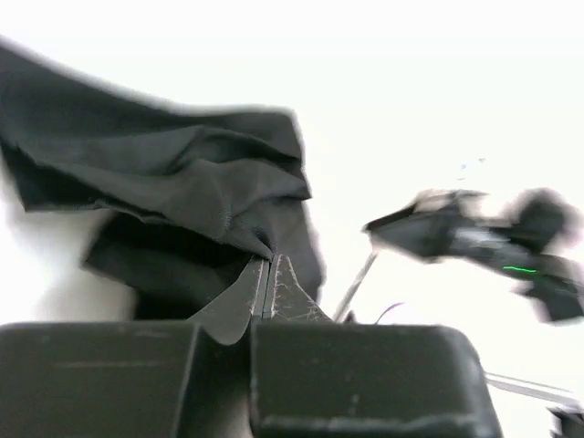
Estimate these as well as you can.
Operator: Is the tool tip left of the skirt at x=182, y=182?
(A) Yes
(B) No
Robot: (B) No
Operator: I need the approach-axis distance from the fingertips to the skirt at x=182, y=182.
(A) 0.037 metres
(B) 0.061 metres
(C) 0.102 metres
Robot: (C) 0.102 metres
